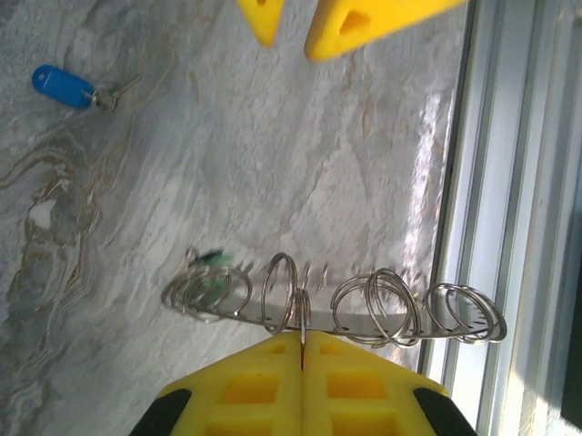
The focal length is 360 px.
Q: Tell me the distance from the viewpoint to the blue key at (62, 84). Use inches.
A: approx. 10.3 in
Q: Could you check if pixel (297, 134) is closer to the camera than 20 in? (Y/N)
A: Y
Q: Estimate the distance between the camera and pixel (489, 57). Use inches.
A: approx. 10.6 in
Q: Where along the depth axis is pixel (497, 175), counting from the camera in inches?
A: approx. 10.4 in
Q: How far does the camera sit from pixel (348, 296) in inches?
A: approx. 10.2 in
